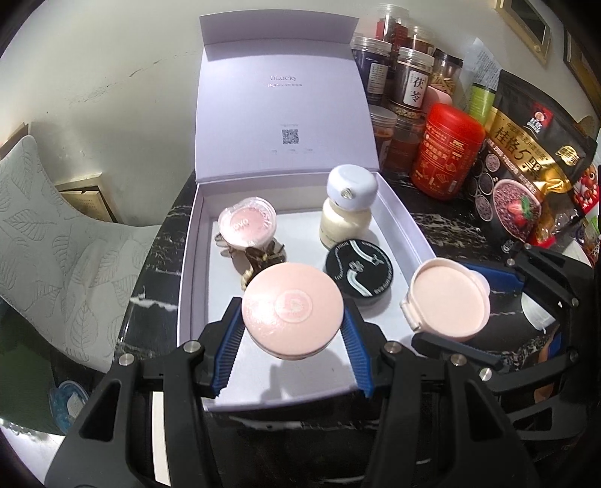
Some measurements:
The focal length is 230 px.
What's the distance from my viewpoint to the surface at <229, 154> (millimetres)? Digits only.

244

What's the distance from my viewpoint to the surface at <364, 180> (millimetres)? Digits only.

205

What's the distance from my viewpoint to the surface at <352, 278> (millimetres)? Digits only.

199

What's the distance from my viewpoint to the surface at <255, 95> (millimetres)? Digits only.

244

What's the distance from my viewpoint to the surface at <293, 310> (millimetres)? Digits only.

106

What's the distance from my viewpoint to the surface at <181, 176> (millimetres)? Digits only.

566

